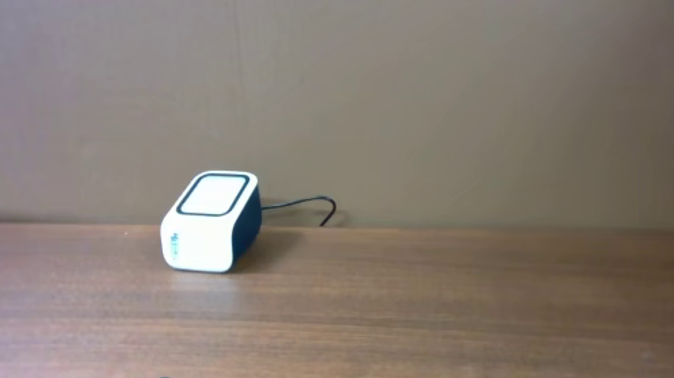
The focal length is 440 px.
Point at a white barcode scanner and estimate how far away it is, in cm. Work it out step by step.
Location: (210, 225)
Endpoints: (163, 221), (261, 221)
Size in the image = 261 - 163 = 98 px
True size: about 11.2 cm
Depth = focal length * true size / size in the image = 440 * 11.2 / 98 = 50.3 cm
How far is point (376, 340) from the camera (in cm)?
40.5
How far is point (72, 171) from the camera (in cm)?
63.7
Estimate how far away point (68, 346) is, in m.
0.40
